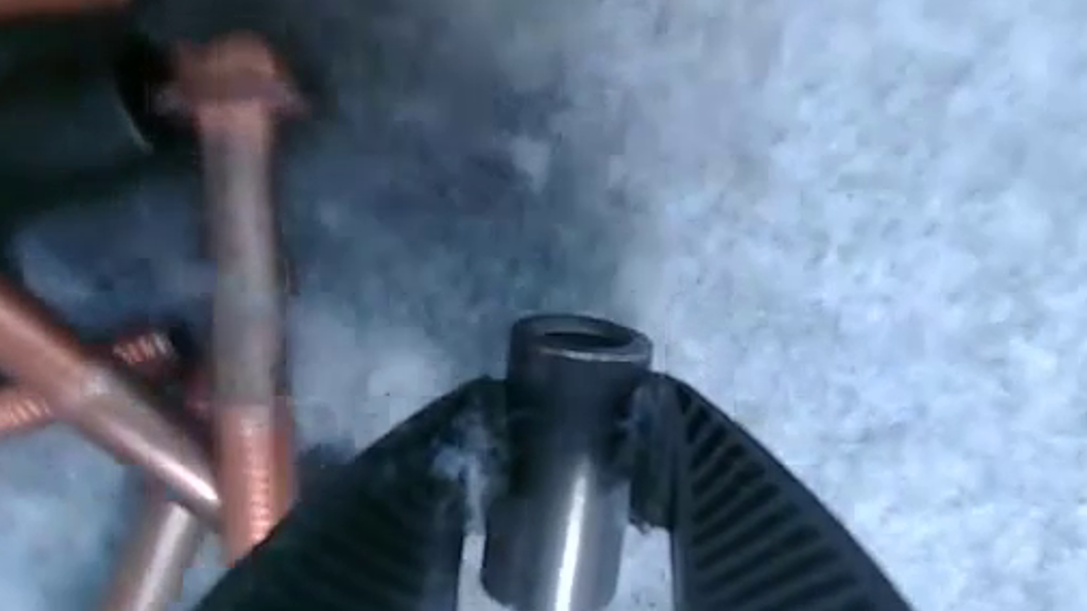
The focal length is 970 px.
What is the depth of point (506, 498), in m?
0.116
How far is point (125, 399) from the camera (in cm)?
11.9
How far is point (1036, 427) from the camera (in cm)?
14.1
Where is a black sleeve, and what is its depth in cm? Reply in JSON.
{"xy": [556, 515], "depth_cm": 11.5}
